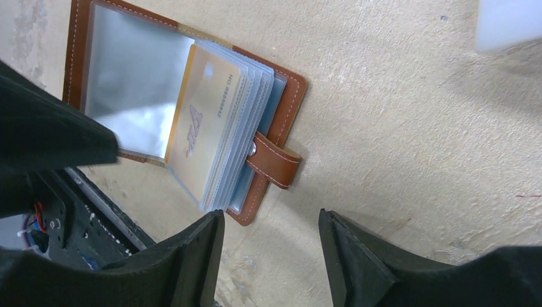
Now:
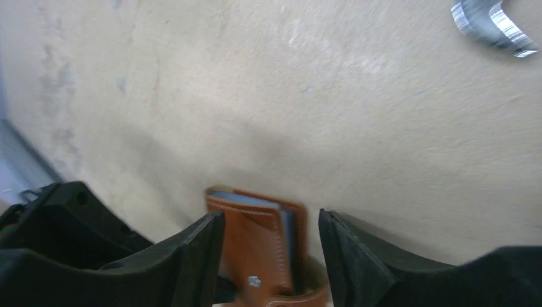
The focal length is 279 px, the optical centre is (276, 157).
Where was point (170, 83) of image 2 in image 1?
out of view
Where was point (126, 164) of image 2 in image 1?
hidden
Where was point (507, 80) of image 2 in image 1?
out of view
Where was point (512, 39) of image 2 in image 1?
out of view
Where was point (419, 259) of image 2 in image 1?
on the gripper
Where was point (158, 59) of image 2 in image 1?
out of view
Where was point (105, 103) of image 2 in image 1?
hidden
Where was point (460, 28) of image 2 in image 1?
out of view
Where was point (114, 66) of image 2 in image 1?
out of view
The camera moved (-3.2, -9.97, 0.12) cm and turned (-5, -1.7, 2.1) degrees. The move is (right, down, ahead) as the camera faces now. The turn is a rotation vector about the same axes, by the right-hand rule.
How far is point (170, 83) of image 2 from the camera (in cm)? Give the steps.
In image 1: out of view, so can't triangulate
Estimated depth ≈ 21.2 cm
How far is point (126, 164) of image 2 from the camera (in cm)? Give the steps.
In image 1: hidden, so can't triangulate
Estimated depth ≈ 27.6 cm
